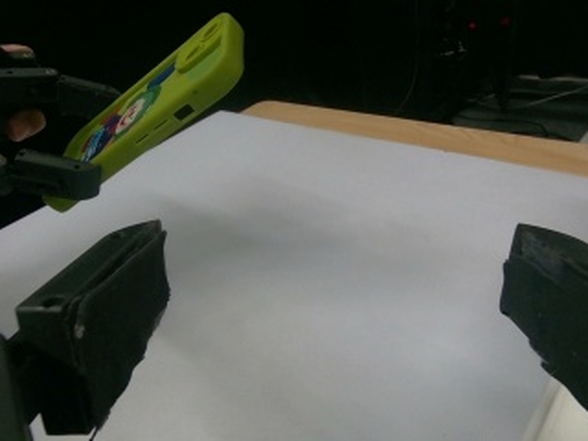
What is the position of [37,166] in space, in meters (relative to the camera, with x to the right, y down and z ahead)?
(-0.132, -0.028, 0.204)

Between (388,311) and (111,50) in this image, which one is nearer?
(388,311)

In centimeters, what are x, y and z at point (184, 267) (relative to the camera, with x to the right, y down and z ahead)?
(-9.9, 4.3, 36.2)

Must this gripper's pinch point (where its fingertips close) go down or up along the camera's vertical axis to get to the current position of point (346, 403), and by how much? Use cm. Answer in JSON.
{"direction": "down", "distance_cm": 10.0}

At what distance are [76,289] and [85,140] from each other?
0.236m

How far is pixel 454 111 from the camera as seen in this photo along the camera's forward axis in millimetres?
1839

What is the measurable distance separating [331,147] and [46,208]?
37.5 cm

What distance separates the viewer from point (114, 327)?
0.230ft

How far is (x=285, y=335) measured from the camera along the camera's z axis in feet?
0.918

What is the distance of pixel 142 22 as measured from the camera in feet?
3.785

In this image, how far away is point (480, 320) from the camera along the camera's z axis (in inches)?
10.16

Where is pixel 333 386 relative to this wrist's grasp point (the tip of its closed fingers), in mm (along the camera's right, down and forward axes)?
(15, 95, 130)

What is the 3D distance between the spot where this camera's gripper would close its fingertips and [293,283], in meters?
0.211

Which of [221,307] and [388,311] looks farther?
[221,307]

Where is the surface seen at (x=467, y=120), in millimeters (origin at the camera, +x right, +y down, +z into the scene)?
(783, -452, 1794)

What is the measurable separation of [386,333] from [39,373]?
0.232m

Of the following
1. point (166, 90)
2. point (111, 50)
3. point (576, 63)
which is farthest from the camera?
point (576, 63)

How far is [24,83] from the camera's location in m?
0.247

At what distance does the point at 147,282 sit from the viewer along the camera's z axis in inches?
3.23

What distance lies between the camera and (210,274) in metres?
0.348

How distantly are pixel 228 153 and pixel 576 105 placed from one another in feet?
5.871

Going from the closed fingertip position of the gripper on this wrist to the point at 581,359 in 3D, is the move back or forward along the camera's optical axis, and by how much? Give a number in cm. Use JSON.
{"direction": "back", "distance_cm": 4.1}

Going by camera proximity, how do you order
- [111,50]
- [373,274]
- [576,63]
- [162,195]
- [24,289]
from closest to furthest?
[373,274] < [24,289] < [162,195] < [111,50] < [576,63]

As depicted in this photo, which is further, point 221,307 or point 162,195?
point 162,195

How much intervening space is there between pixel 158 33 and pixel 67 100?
1.083 metres

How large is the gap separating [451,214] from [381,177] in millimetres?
93

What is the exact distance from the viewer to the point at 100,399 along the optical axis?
66mm
